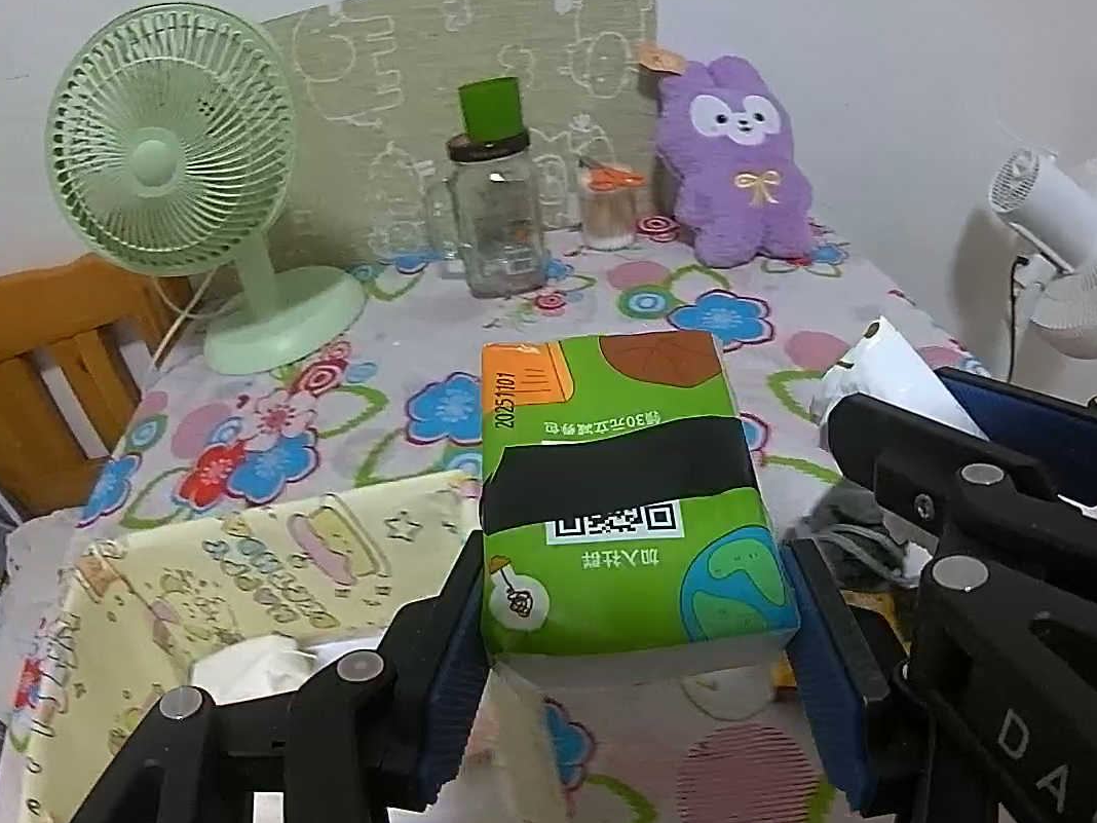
Q: If a robot used the green tissue pack's position as its estimate of where the green fan is, which way would that estimate be off in the image, right or left?
(a) left
(b) right
A: b
Q: Asked to hand over the left-hand one of the two as seen in the picture, which would you give, the green tissue pack or the green fan?
(a) the green tissue pack
(b) the green fan
A: b
Q: To approach the purple plush, should a gripper at the image's centre head left or right in the picture?
(a) right
(b) left
A: a
Q: Placing ten identical items end to end, which would make the longer row: ten of the purple plush or the green tissue pack?
(a) the purple plush
(b) the green tissue pack
A: a
Q: Does the purple plush need a smaller clear spot on the shelf than the green tissue pack before the robot sets it down?
(a) yes
(b) no
A: b
Q: Bucketing x into two bins where bin 0 is the right half, which does the purple plush fall in, column 0 or column 1?
(a) column 1
(b) column 0
A: b
